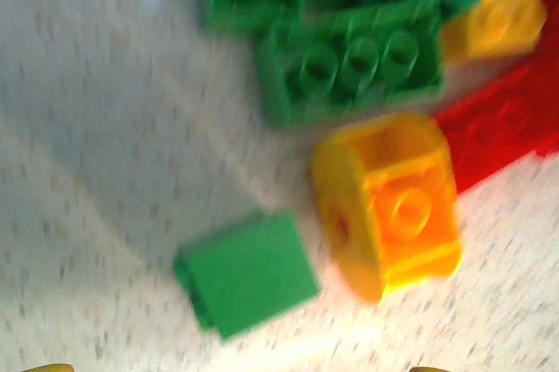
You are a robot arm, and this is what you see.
| the small green brick at (247, 274) measured width | 4.2 centimetres |
| 3D distance between the hollow orange-yellow brick at (381, 174) and the small green brick at (247, 274) | 5.4 centimetres |
| the small green brick at (247, 274) distance to camera | 12.8 centimetres |
| camera range to the hollow orange-yellow brick at (381, 174) | 12.5 centimetres |
